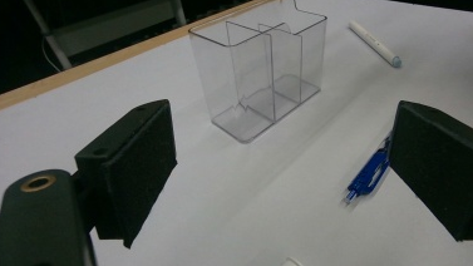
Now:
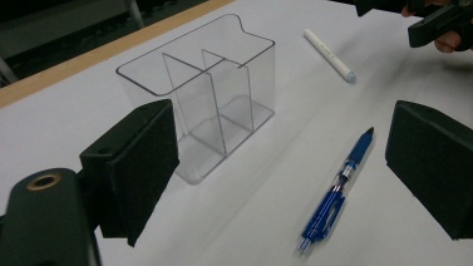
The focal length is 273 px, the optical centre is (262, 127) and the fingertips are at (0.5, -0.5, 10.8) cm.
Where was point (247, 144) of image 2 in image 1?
[295, 114]
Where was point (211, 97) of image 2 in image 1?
[268, 59]
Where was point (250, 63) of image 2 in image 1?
[303, 33]
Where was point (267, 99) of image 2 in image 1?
[315, 78]
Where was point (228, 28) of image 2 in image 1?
[283, 6]
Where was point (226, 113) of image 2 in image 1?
[276, 87]
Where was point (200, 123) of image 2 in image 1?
[252, 94]
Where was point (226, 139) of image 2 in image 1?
[276, 108]
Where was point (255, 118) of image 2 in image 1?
[302, 93]
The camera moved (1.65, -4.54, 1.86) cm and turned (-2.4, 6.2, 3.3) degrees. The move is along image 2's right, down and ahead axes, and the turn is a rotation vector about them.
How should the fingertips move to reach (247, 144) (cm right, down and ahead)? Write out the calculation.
In image 1: (295, 114)
Lens distortion: small
Without the rotation = (295, 114) rotated by (2.4, -6.2, -3.3) degrees = (264, 102)
Parallax in y = 102 - 144 = -42 px
Pixels from centre = 102 - 127 = -25 px
Depth = (focal length × move down - pixels from centre × move ahead) / parallax = (273 × (-4.54) - (-25) × 1.86) / (-42) = (-1239.42 - (-46.5)) / (-42) = -1192.92 / (-42) = 28.4 cm
Right of the camera = (x - centre x) × depth / focal length = (247 - 262) × 28.4 / 273 = -1.6 cm
Down from the camera = (y - centre y) × depth / focal length = (144 - 127) × 28.4 / 273 = 1.8 cm
Offset = (right, down, depth) - fingertips = (-1.6, 1.8, 28.4) - (0.5, -0.5, 10.8) = (-2.1, 2.3, 17.6) cm
Is that point where the fingertips would close? no
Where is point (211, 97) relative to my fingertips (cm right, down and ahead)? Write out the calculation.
In image 1: (268, 59)
Lens distortion: small
Without the rotation = (268, 59) rotated by (2.4, -6.2, -3.3) degrees = (234, 47)
Parallax in y = 47 - 97 = -50 px
Pixels from centre = 47 - 127 = -80 px
Depth = (focal length × move down - pixels from centre × move ahead) / parallax = (273 × (-4.54) - (-80) × 1.86) / (-50) = (-1239.42 - (-148.8)) / (-50) = -1090.62 / (-50) = 21.8 cm
Right of the camera = (x - centre x) × depth / focal length = (211 - 262) × 21.8 / 273 = -4.1 cm
Down from the camera = (y - centre y) × depth / focal length = (97 - 127) × 21.8 / 273 = -2.4 cm
Offset = (right, down, depth) - fingertips = (-4.1, -2.4, 21.8) - (0.5, -0.5, 10.8) = (-4.6, -1.9, 11.0) cm
Is that point where the fingertips would close? no
